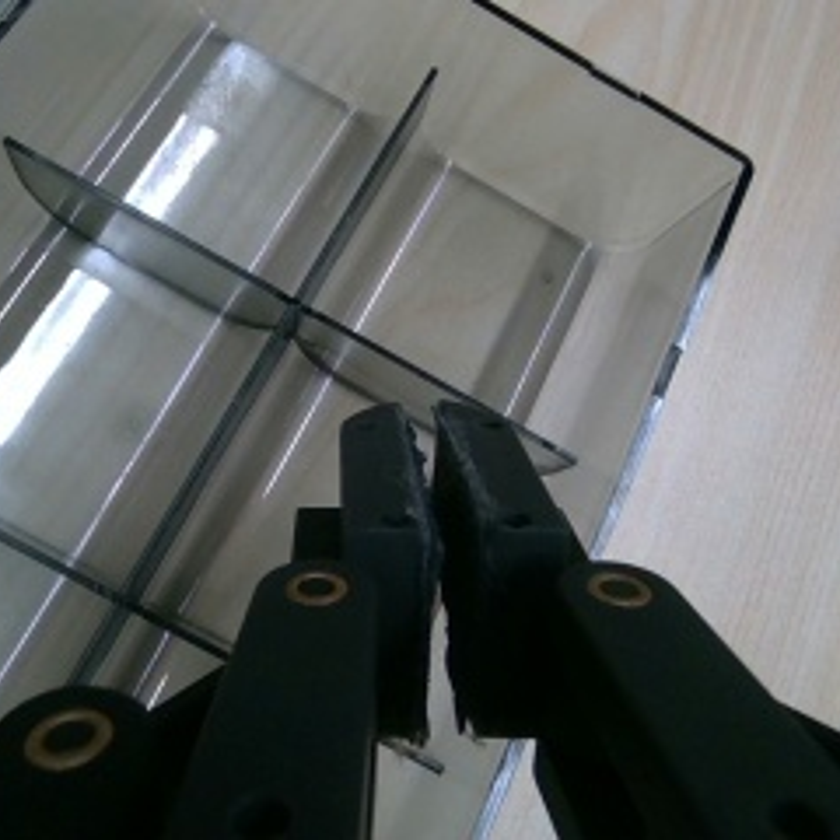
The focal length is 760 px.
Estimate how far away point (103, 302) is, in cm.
15.9
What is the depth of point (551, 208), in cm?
18.4
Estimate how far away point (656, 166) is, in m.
0.153
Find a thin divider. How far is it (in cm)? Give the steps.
Position in the image: (148, 246)
Endpoints: (14, 167), (278, 319)
Span in the image = sqrt((278 - 14)**2 + (319 - 167)**2) = 305 px
Real span ~ 5.9 cm
Depth = focal length * real span / span in the image = 760 * 5.9 / 305 = 14.7 cm
